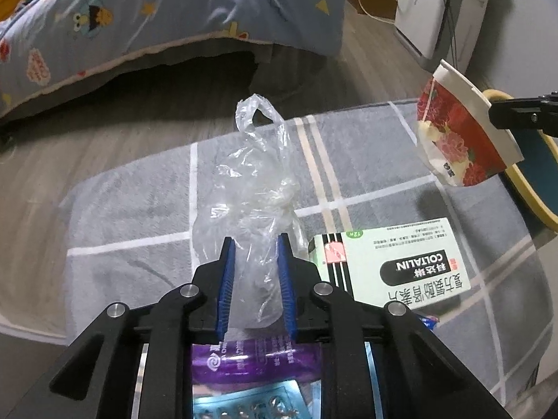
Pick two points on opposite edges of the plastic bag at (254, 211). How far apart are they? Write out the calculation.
Physical size ≈ 5.5 cm
Opposite edges: (196, 220), (292, 206)
Size in pixels = √((292 - 196)² + (220 - 206)²) = 97 px
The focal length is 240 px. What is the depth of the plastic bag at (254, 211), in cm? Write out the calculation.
Depth = focal length · physical size / size in pixels = 240 · 5.5 / 97 = 13.6 cm
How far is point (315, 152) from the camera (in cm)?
24.1
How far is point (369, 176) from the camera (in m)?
0.22
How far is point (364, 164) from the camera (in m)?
0.23
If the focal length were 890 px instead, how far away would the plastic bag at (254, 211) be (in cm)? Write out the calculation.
Depth = focal length · physical size / size in pixels = 890 · 5.5 / 97 = 50.5 cm
